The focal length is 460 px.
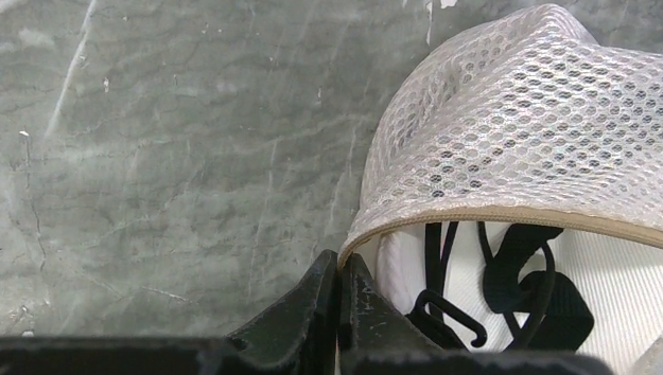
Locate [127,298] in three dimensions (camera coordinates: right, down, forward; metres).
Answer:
(-0.074, 0.040, 0.169)

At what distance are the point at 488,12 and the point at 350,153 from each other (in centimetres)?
9.5

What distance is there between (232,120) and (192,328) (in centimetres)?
8.2

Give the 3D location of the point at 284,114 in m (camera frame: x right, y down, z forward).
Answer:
(-0.018, -0.028, 0.183)

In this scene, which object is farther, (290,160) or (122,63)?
(290,160)

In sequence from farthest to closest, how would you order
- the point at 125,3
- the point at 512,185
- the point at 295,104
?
1. the point at 295,104
2. the point at 125,3
3. the point at 512,185

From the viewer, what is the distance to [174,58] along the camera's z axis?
16.7cm

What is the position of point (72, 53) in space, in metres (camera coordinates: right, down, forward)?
(-0.084, -0.044, 0.157)

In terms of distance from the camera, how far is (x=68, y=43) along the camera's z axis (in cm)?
15.6

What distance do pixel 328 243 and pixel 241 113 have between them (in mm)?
63

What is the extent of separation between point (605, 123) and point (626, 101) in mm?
12

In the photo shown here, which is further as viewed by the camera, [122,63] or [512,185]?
[122,63]

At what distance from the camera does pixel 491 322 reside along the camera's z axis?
0.190 m

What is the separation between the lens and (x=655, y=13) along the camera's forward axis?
24.9cm

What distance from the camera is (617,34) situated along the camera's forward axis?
0.789ft

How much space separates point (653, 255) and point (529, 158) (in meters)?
0.091

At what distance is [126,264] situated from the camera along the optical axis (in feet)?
0.552

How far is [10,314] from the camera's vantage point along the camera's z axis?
0.516 feet

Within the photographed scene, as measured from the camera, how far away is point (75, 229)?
162 millimetres

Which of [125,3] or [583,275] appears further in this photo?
[583,275]

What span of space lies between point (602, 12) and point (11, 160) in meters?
0.272

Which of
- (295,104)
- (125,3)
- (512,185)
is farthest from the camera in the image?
(295,104)

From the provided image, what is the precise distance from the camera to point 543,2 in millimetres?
221
